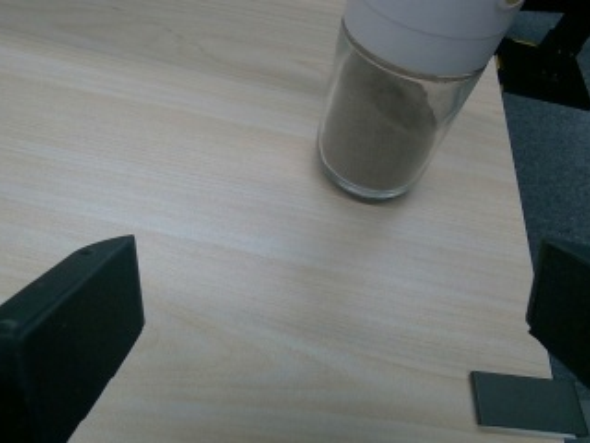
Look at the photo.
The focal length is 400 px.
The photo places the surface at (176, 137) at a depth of 8.1 inches.
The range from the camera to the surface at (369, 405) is 5.7 inches.
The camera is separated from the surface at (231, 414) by 5.4 inches.
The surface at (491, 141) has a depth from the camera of 9.1 inches.
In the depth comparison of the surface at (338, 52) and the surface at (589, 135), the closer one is the surface at (338, 52).
